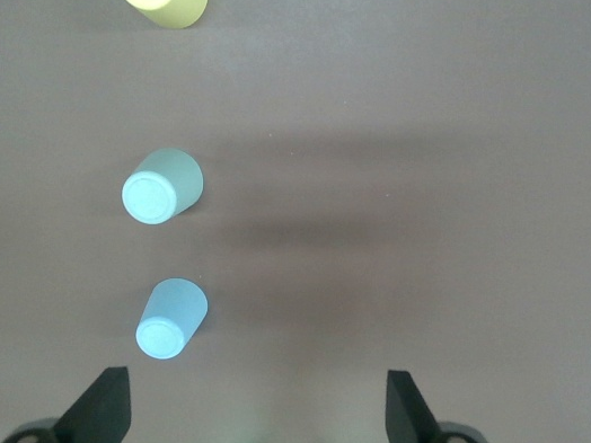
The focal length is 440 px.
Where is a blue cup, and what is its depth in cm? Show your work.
Location: (174, 318)
Edge pixels: (152, 356), (190, 280)
Span in the image = √((190 − 152)² + (356 − 280)²) = 85 px
Real span ≈ 10.3 cm
Distance from the camera = focal length × real span / span in the image = 440 × 10.3 / 85 = 53.3 cm
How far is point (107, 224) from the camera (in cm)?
54.1
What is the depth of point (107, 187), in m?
0.525
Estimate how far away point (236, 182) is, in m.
0.518
